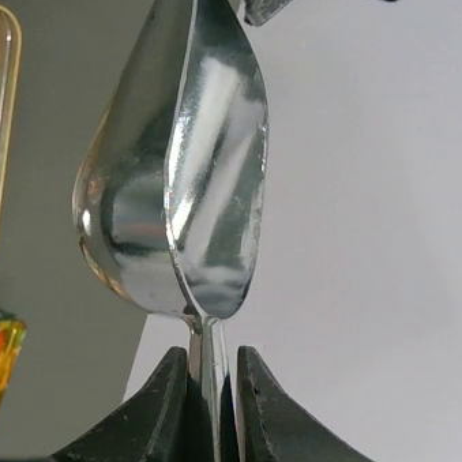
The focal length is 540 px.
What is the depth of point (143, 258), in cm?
11.8
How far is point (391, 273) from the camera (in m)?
0.620
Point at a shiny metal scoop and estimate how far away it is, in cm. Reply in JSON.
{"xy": [172, 173], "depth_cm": 11.5}
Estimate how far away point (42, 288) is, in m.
0.544
